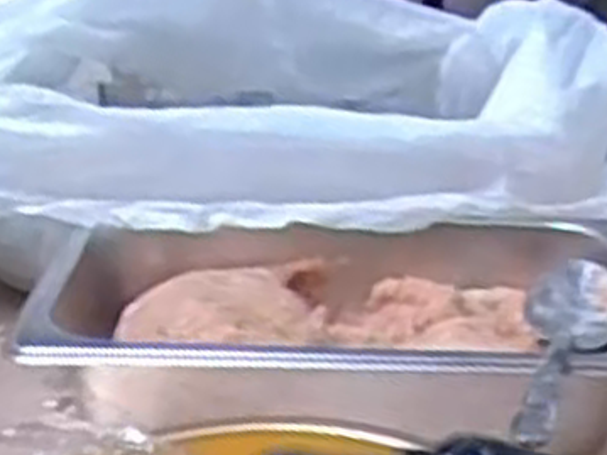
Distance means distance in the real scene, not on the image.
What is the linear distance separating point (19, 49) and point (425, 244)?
22.5 cm

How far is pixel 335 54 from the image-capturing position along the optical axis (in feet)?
2.610

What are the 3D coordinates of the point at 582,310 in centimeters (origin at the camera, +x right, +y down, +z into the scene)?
(12.2, 3.6, 56.7)

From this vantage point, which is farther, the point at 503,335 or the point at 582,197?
the point at 582,197

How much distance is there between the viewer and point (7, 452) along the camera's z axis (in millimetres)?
538

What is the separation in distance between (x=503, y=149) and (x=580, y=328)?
121mm

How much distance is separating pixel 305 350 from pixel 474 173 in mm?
200

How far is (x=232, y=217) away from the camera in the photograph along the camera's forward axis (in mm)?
603

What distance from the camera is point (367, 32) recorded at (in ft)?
2.570

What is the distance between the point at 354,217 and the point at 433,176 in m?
0.063

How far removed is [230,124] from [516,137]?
141 millimetres

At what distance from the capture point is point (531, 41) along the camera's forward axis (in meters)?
0.730

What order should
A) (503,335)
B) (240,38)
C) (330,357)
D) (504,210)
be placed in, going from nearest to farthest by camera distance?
1. (330,357)
2. (503,335)
3. (504,210)
4. (240,38)

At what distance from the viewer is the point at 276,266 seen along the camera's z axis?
61.3 centimetres

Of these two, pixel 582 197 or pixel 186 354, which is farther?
pixel 582 197

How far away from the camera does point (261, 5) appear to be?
76.4 cm

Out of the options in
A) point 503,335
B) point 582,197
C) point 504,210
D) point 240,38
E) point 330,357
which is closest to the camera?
point 330,357

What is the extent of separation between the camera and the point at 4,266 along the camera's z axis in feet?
2.204

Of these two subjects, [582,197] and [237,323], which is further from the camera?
[582,197]

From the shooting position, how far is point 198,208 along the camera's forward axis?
0.603 meters

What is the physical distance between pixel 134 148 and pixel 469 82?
257mm

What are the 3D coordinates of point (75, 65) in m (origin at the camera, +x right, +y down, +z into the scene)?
(-0.122, -0.086, 0.703)

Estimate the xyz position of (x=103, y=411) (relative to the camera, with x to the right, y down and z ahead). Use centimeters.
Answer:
(-8.0, 7.4, 52.1)
